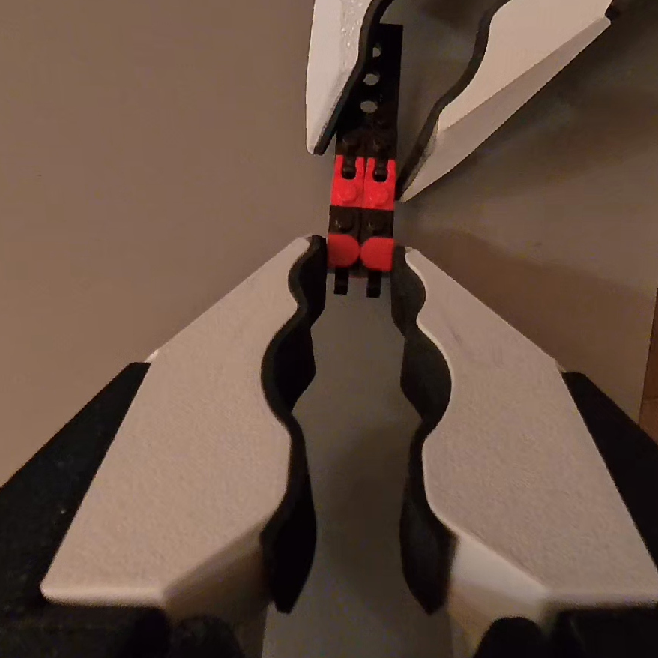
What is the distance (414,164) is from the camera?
0.155m

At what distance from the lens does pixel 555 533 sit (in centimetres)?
6.9

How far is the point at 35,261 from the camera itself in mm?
162

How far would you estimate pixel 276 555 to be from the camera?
0.234 feet

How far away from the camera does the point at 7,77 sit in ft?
0.576

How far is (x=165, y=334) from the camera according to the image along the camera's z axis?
16.0 centimetres

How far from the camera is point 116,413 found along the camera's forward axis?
0.293 feet

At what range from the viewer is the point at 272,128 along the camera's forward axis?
0.585 ft
